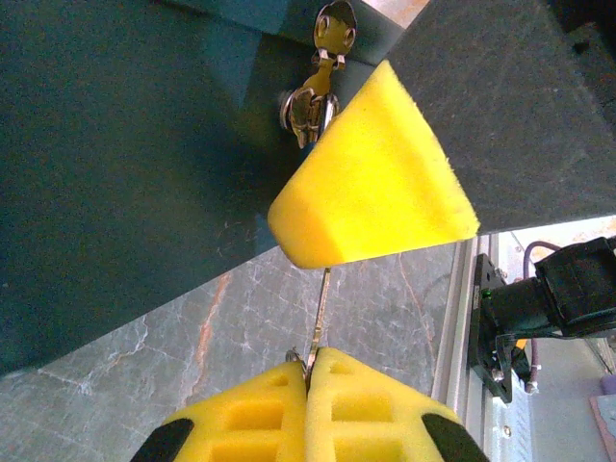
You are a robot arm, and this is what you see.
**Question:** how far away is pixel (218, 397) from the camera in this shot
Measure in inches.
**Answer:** I'd estimate 2.8 inches.

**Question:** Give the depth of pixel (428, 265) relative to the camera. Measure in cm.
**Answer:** 40.1 centimetres or so.

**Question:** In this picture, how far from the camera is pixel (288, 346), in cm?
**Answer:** Pixel (288, 346) sits about 22.3 centimetres away.

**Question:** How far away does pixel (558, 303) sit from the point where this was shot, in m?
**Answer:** Approximately 0.370 metres.

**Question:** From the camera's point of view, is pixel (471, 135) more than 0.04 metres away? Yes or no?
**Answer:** yes

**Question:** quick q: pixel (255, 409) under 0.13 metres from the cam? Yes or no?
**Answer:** yes

